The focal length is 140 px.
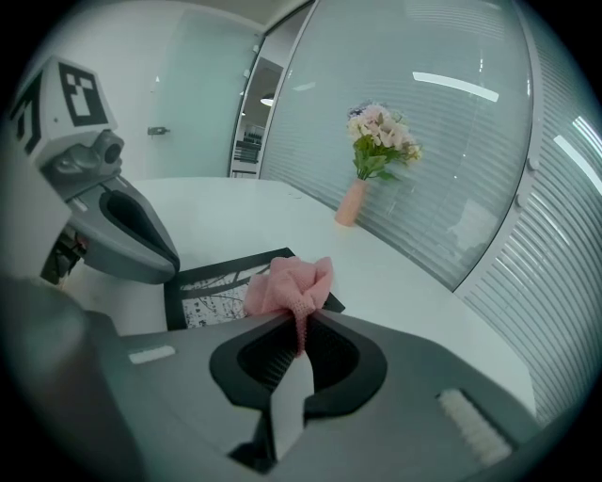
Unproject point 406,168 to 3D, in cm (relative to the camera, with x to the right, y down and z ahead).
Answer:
(27.9, -18.9, 30.5)

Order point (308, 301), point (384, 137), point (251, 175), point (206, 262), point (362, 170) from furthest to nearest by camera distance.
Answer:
point (251, 175) > point (362, 170) > point (384, 137) > point (206, 262) > point (308, 301)

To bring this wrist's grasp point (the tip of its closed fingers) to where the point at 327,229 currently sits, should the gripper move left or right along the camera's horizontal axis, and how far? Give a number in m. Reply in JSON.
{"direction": "right", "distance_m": 0.067}

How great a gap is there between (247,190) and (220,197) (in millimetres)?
108

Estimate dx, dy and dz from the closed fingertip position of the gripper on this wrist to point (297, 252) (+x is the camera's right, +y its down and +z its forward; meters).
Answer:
(0.000, -0.031, 0.113)

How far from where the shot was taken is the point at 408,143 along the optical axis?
0.214 meters

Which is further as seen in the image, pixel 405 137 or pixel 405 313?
pixel 405 137

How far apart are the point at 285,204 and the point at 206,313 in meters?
0.330

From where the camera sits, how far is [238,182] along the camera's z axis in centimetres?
46.4

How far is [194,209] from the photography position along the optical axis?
0.794 ft

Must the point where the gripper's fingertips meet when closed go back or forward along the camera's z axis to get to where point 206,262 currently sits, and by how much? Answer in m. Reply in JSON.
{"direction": "forward", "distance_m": 0.047}

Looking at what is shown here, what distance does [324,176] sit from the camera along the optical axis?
1.683 ft

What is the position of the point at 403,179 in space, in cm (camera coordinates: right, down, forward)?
(27.1, -16.0, 31.8)

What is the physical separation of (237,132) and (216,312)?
185.9cm

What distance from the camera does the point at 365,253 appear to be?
0.278 meters

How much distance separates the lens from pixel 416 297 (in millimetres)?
199

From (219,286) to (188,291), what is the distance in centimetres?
3.0

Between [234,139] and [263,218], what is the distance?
165.4 cm

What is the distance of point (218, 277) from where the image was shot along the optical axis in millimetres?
132

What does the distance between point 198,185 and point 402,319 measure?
0.552 meters

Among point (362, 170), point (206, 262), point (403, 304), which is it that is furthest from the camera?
point (362, 170)

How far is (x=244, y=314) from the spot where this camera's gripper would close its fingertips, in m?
0.052

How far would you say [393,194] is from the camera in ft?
1.134

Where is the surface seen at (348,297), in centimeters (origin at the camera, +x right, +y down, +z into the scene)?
(5.9, 7.5, 17.0)

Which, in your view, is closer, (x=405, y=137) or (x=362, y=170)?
(x=405, y=137)

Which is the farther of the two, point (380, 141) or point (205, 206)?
point (205, 206)

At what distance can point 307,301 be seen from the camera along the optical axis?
0.099 meters
